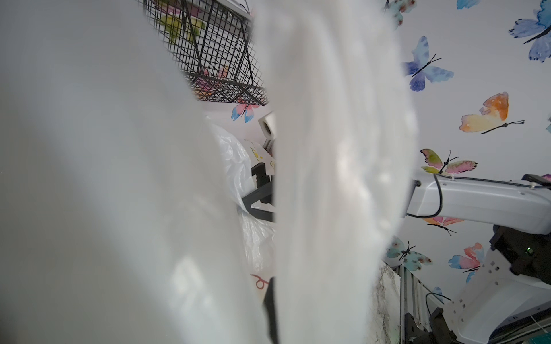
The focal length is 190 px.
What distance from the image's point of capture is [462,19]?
1.721 feet

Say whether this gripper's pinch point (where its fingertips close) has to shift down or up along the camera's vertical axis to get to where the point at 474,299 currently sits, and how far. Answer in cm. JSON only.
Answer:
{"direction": "down", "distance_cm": 16.4}

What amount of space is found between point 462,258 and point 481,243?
0.074 meters

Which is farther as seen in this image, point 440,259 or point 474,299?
point 440,259

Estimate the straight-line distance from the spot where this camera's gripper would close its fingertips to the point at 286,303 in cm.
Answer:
2.5

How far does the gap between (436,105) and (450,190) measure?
0.462m

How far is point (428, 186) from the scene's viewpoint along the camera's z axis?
0.275 metres

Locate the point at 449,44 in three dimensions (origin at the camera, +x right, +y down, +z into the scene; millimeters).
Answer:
(488, -350, 550)

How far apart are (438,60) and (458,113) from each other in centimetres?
16.0

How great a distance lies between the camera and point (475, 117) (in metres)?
0.554

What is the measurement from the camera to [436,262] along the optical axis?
0.690m

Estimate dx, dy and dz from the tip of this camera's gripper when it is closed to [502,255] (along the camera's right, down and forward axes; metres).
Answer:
(0.370, 0.073, 0.221)

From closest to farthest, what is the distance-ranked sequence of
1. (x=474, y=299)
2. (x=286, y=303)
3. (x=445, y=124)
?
(x=286, y=303), (x=474, y=299), (x=445, y=124)

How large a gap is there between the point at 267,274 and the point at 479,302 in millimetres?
395

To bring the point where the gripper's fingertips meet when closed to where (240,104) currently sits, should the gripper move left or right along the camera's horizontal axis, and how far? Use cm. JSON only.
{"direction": "left", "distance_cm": 12.3}

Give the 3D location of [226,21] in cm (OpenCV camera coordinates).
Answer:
(-10.4, -29.3, 39.2)

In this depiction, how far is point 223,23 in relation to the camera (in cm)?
38.8

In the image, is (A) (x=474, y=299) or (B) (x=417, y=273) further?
(B) (x=417, y=273)

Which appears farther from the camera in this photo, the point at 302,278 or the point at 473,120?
the point at 473,120

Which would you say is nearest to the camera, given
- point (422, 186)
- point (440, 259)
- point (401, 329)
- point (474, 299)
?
point (422, 186)

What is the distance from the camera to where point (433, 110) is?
601 millimetres

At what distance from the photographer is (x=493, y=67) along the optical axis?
0.513 meters

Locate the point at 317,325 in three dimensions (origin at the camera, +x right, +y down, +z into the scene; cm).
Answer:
(2.2, 7.8, 10.7)

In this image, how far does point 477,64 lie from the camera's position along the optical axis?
1.731ft

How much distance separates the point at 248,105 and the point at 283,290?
0.621 metres

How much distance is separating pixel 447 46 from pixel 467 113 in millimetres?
188

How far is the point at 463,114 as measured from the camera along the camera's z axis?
56.7cm
